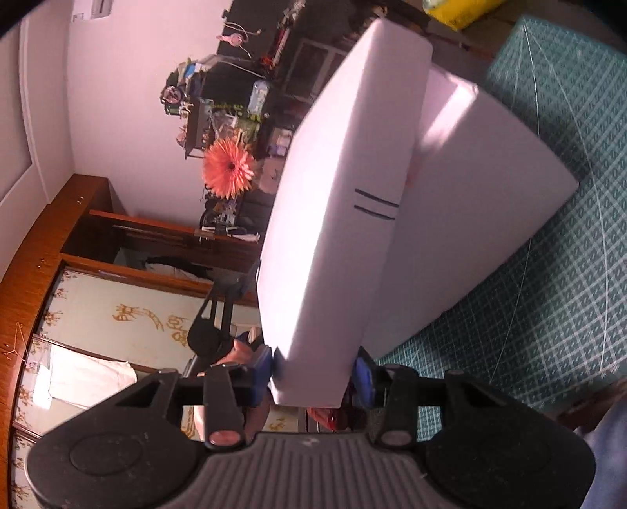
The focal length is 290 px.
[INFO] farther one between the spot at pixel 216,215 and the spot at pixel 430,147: spot at pixel 216,215
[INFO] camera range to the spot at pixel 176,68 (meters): 1.4
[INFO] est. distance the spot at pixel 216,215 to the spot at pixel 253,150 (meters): 0.8
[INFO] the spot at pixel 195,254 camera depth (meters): 3.1
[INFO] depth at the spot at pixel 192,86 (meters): 1.4
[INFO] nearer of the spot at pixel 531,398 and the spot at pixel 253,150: spot at pixel 531,398
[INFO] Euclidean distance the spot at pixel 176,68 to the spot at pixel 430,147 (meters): 2.2
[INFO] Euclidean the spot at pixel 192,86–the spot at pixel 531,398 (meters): 2.0
